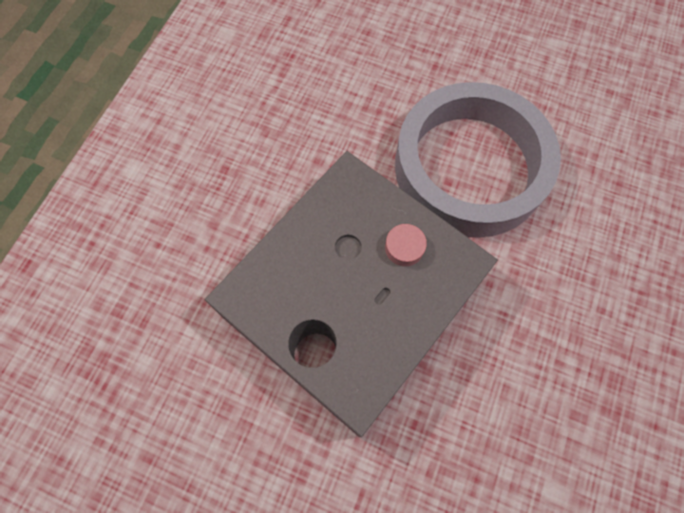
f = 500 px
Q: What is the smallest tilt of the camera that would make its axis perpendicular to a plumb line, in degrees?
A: 70 degrees
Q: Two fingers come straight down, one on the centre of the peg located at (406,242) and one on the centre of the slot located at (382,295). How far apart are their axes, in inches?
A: 1.2 inches
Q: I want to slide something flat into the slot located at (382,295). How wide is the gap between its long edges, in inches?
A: 0.2 inches
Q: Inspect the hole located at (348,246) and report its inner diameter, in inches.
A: 0.6 inches
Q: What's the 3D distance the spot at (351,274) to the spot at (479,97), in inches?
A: 5.9 inches
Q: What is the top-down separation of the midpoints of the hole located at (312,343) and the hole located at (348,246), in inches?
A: 2.2 inches
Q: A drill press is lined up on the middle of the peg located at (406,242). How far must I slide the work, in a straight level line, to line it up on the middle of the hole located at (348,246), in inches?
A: 1.2 inches
